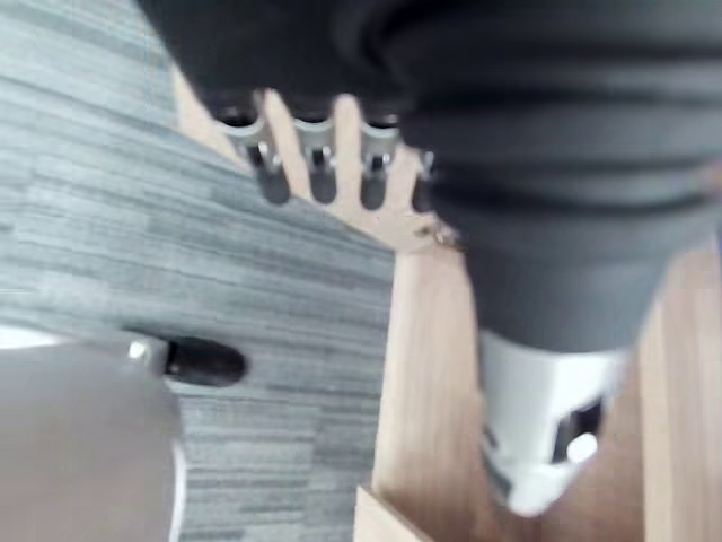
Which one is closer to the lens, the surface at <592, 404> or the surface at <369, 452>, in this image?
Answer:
The surface at <592, 404>.
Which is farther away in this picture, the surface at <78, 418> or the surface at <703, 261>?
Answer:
The surface at <703, 261>.
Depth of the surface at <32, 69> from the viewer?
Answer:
0.505 m.
